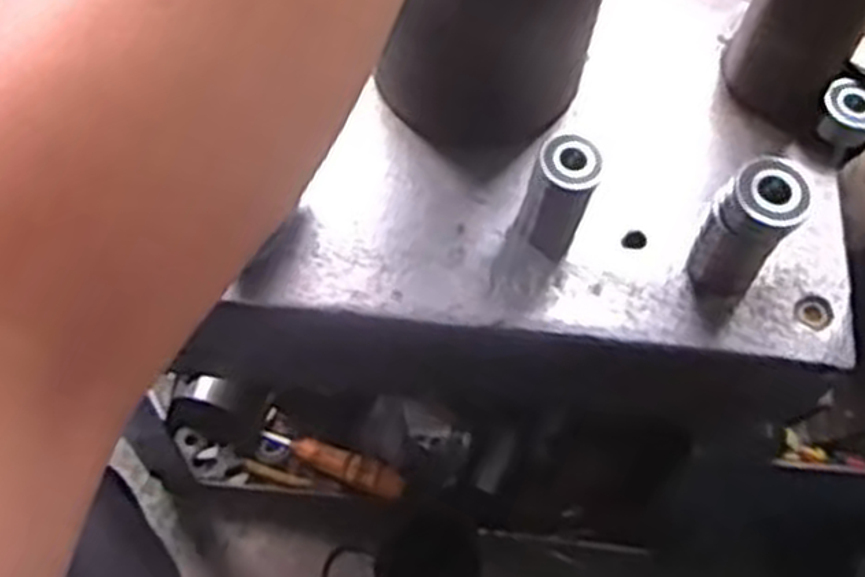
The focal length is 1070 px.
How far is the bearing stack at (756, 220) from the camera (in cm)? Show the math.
Edge pixels: (795, 167), (694, 291)
Real span across the line of sight ≈ 8.5 cm
Span in the image = √((795 − 694)² + (291 − 167)²) = 160 px
Distance = focal length × real span / span in the image = 1070 × 8.5 / 160 = 56.8 cm
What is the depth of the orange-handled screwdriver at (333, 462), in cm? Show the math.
Edge pixels: (262, 440), (406, 490)
Real span across the line of sight ≈ 13.6 cm
Span in the image = √((406 − 262)² + (490 − 440)²) = 152 px
Distance = focal length × real span / span in the image = 1070 × 13.6 / 152 = 95.7 cm
